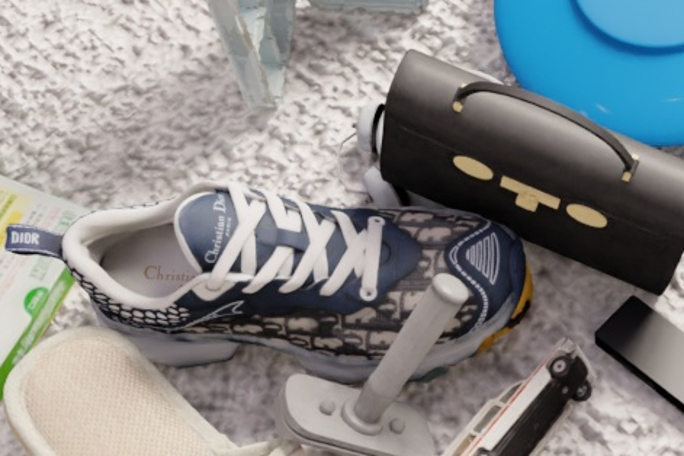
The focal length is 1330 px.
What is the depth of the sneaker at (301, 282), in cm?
72.1
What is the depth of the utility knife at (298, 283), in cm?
79.8
